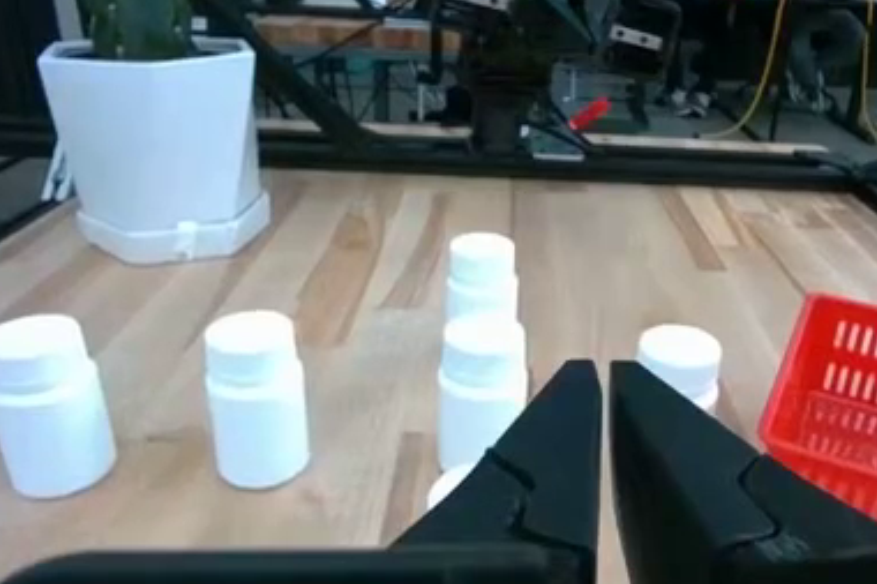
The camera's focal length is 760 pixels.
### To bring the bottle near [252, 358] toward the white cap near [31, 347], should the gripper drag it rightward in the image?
No.

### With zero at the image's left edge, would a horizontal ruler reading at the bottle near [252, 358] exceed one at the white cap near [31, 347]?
Yes.

